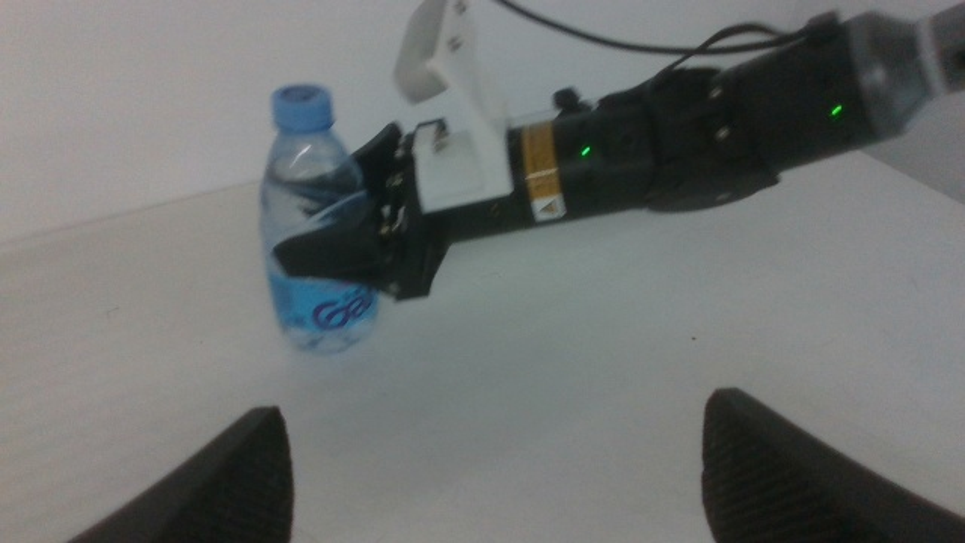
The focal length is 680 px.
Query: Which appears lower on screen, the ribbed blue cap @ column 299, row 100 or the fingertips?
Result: the fingertips
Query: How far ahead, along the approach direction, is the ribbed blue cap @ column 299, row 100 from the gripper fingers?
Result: 25.9 cm
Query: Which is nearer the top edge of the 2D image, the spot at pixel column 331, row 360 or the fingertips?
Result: the spot at pixel column 331, row 360
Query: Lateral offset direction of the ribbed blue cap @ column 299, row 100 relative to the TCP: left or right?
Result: left
